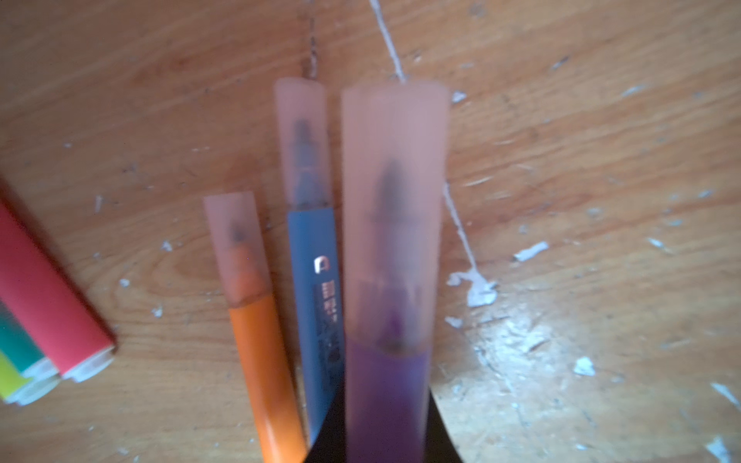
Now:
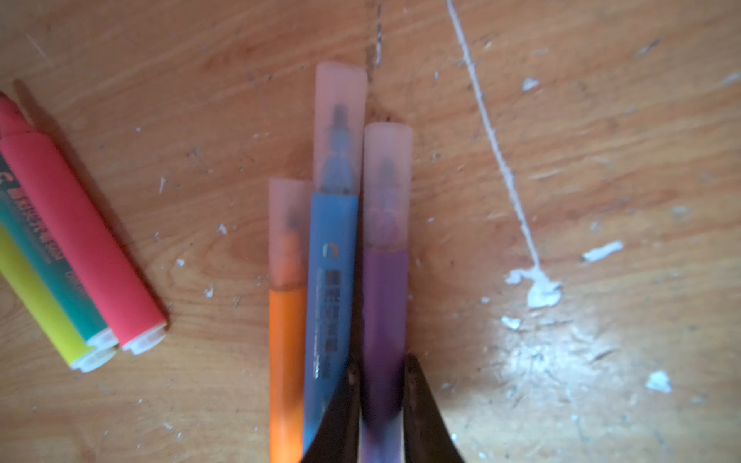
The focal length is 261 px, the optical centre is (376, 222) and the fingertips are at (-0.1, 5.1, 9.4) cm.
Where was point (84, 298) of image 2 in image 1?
[16, 328]
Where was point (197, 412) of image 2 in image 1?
[153, 434]
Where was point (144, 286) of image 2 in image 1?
[85, 309]
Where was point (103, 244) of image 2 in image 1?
[36, 268]
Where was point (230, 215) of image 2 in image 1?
[174, 232]
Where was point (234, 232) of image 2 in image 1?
[180, 249]
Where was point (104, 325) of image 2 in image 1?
[40, 354]
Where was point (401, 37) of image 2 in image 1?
[335, 50]
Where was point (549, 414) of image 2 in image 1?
[492, 404]
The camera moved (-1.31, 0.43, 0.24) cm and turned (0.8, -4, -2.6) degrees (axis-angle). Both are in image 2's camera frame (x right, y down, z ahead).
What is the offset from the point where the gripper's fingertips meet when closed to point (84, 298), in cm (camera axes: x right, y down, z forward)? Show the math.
Same point in image 1: (16, 328)
Lens distortion: small
Without the rotation = (16, 328) rotated by (-0.8, 4, 2.6) degrees = (59, 308)
Disparity in x = 59 − 84 = -25 px
Pixels from centre = 59 − 376 = -317 px
Depth = (focal length × move right − pixels from centre × move ahead) ÷ disparity = (261 × (-1.31) − (-317) × 0.24) ÷ (-25) = (-341.91 − (-76.08)) ÷ (-25) = -265.83 ÷ (-25) = 10.6 cm
Right of the camera ≈ -11.9 cm
Down from the camera ≈ 2.9 cm
From the fingertips = (right, down, depth) − fingertips = (-11.9, 2.9, 10.6) − (-0.1, 5.1, 9.4) = (-11.8, -2.2, 1.2) cm
Between the fingers? no
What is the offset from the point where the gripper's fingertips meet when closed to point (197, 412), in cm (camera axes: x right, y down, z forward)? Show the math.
Same point in image 1: (153, 434)
Lens distortion: small
Without the rotation = (153, 434) rotated by (-0.8, 4, 2.6) degrees = (172, 419)
Disparity in x = 172 − 197 = -25 px
Pixels from centre = 172 − 376 = -204 px
Depth = (focal length × move right − pixels from centre × move ahead) ÷ disparity = (261 × (-1.31) − (-204) × 0.24) ÷ (-25) = (-341.91 − (-48.96)) ÷ (-25) = -292.95 ÷ (-25) = 11.7 cm
Right of the camera ≈ -8.1 cm
Down from the camera ≈ 8.0 cm
From the fingertips = (right, down, depth) − fingertips = (-8.1, 8.0, 11.7) − (-0.1, 5.1, 9.4) = (-8.0, 2.9, 2.3) cm
Between the fingers? no
